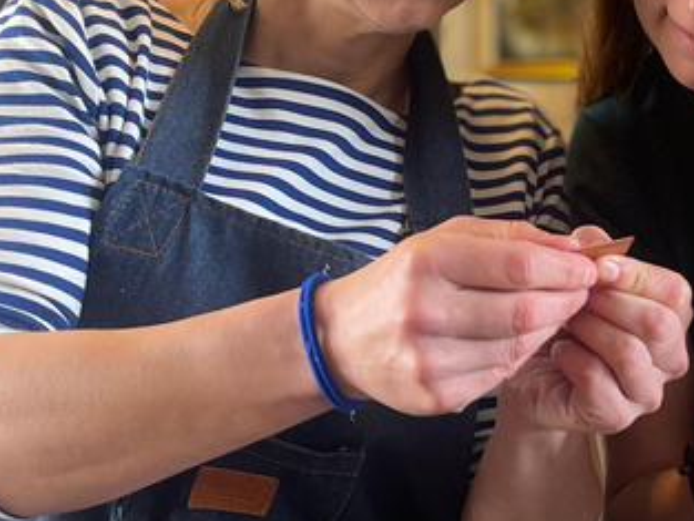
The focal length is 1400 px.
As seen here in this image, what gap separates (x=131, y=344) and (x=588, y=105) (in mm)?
625

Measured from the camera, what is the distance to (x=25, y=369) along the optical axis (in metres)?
0.96

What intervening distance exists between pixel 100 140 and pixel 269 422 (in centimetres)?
34

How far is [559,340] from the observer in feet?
3.36

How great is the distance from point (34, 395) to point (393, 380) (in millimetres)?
248

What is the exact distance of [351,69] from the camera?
1.29 metres

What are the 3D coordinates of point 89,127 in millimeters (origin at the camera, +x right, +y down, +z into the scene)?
(-200, -105, 1152)

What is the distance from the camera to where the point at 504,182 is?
1.29m

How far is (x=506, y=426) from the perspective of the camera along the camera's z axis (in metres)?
1.14

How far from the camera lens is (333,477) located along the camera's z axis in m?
1.17

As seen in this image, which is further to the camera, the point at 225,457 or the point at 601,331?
the point at 225,457

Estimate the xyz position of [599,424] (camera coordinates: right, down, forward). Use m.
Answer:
(0.19, 0.12, 1.04)

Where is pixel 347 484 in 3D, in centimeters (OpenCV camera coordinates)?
(0, 19, 117)

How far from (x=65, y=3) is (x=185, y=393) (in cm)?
41

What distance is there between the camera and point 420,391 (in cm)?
87

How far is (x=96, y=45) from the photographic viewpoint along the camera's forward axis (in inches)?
46.7

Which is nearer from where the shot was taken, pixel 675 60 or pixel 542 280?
pixel 542 280

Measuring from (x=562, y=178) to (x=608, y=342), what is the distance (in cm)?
39

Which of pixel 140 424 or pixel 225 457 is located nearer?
pixel 140 424

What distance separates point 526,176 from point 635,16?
210 millimetres

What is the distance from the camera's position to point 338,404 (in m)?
0.93
